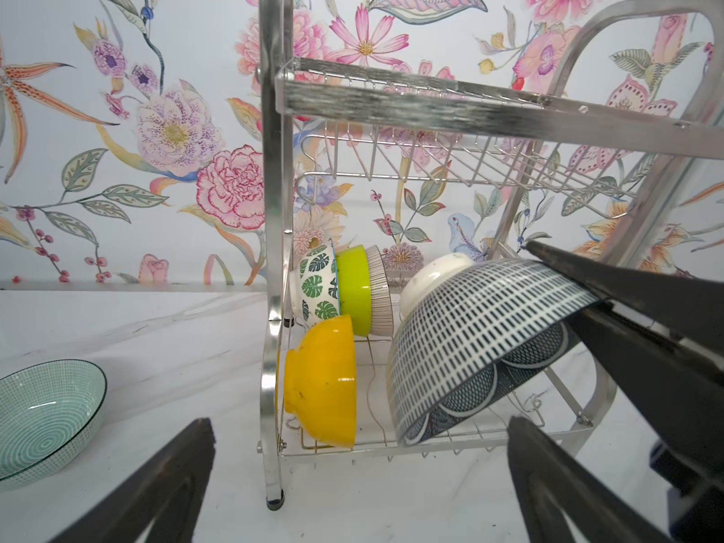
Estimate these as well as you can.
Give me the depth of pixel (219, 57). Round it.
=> Pixel (219, 57) is at a depth of 0.41 meters.
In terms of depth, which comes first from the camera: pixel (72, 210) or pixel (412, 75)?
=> Of the two, pixel (72, 210) and pixel (412, 75), the one nearest the camera is pixel (412, 75).
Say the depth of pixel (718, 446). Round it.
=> The distance between the camera and pixel (718, 446) comes out to 0.08 meters.
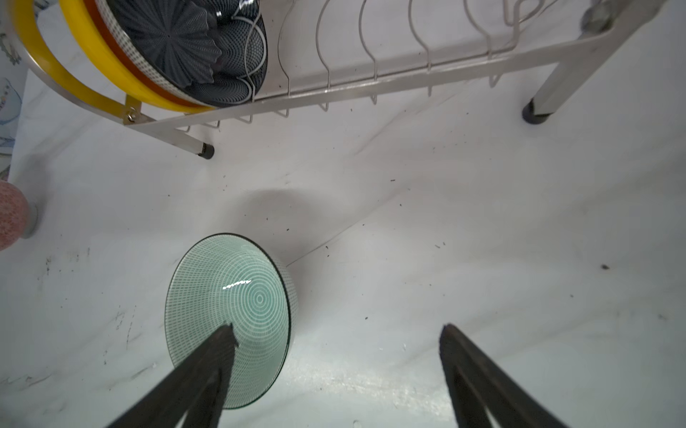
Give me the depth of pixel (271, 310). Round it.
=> Pixel (271, 310) is at a depth of 0.22 meters.
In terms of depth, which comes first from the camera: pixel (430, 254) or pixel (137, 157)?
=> Of the two, pixel (430, 254) and pixel (137, 157), the one nearest the camera is pixel (430, 254).
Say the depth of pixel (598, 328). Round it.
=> The distance between the camera and pixel (598, 328) comes out to 0.15 meters.
